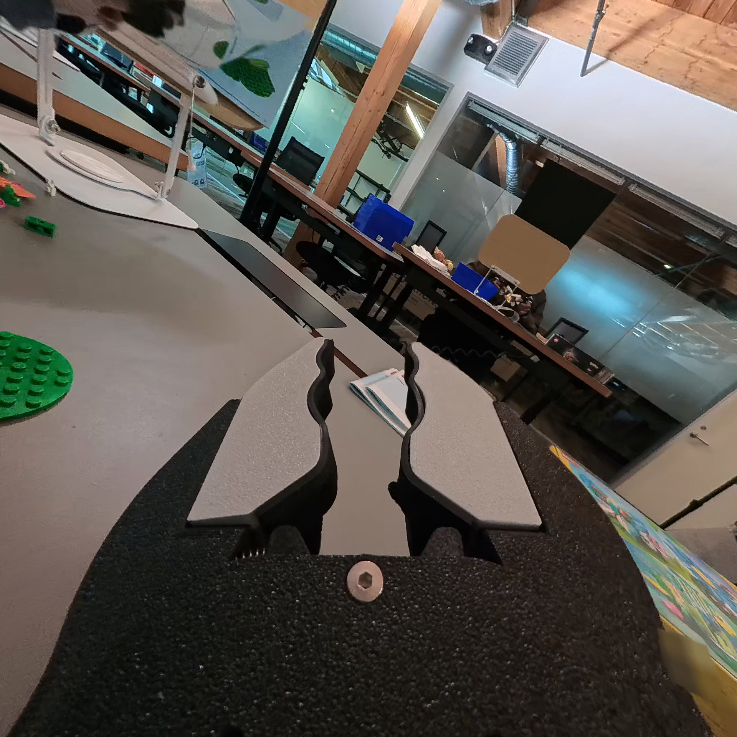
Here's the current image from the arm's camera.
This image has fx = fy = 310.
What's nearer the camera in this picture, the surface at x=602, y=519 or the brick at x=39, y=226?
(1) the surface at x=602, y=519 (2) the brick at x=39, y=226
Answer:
(1)
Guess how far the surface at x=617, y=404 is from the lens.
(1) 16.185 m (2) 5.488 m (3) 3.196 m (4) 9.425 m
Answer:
(3)
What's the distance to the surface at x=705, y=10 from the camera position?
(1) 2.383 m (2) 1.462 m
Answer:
(1)
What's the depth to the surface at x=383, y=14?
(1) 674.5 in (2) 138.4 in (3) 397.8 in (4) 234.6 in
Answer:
(2)
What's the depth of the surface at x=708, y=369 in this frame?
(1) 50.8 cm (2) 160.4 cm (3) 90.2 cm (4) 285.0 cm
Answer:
(4)
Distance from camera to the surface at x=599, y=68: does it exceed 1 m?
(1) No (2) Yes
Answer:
(2)
